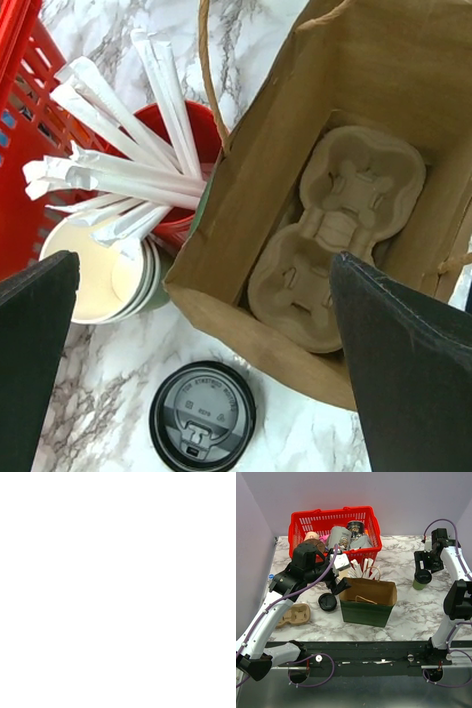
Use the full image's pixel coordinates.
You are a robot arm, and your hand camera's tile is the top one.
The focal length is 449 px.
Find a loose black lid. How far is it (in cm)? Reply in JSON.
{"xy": [202, 416], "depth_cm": 40.1}
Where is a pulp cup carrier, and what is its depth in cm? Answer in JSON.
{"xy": [339, 218], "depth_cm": 41.8}
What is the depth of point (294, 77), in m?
0.277
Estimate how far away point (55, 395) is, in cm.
46.7
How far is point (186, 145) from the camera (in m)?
0.379
